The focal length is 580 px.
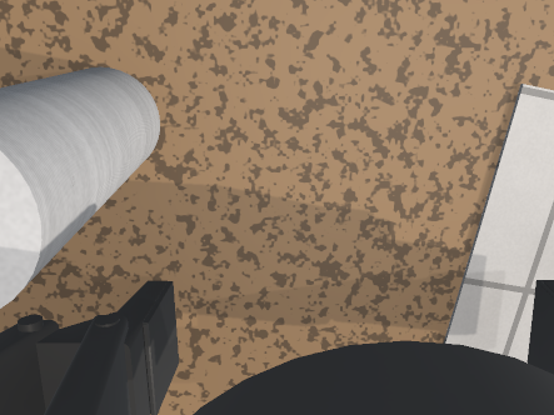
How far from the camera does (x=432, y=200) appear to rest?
143mm

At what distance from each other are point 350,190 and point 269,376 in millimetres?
85

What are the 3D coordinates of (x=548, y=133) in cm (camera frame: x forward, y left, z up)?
(13.7, -6.6, 1.8)

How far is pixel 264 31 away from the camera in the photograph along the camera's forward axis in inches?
5.17

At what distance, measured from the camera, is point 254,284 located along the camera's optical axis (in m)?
0.150

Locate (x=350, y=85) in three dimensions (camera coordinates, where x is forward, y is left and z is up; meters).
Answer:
(0.135, -0.017, 0.028)

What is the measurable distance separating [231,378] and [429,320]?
2.18 inches

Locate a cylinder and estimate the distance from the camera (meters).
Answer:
[18, 181], 0.065 meters

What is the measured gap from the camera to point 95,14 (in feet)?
0.427

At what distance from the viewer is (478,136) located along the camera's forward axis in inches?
5.46

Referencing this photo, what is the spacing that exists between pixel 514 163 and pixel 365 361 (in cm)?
9.8

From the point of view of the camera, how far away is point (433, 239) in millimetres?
147

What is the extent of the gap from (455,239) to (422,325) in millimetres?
26

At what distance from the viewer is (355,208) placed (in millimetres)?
144

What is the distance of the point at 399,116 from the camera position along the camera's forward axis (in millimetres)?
137
